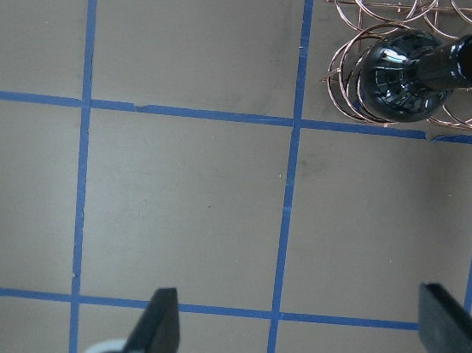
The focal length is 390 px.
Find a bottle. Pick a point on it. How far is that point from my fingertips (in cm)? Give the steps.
Where the fingertips would meet: at (296, 294), depth ≈ 16.0 cm
Bottle: at (411, 72), depth ≈ 27.2 cm
Ahead = object depth − fingertip depth = 27.2 − 16.0 = 11.2 cm
Right of the fingertips ≈ 8.7 cm
Down from the fingertips ≈ -11.1 cm
Straight-line distance = √(ahead² + right² + down²) = √(11.2² + 8.7² + (-11.1)²) = 18.0 cm
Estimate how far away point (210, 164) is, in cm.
46.6
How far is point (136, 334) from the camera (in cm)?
11.2
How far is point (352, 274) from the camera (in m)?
0.483
